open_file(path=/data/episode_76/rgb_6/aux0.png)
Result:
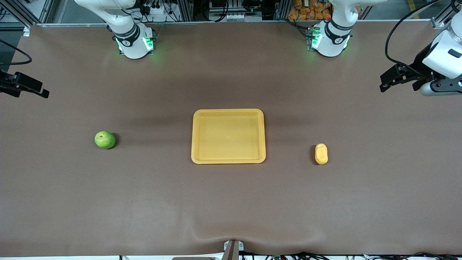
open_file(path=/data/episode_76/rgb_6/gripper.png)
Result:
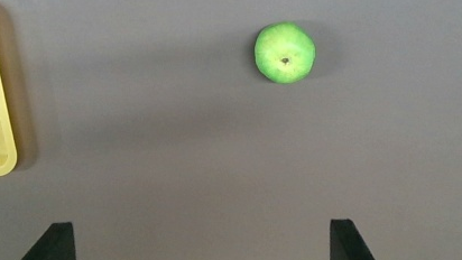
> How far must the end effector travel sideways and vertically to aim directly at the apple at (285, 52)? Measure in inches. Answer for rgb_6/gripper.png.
3.2 inches right, then 1.6 inches up
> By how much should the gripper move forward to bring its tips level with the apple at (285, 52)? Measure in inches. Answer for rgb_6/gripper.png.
14.7 inches
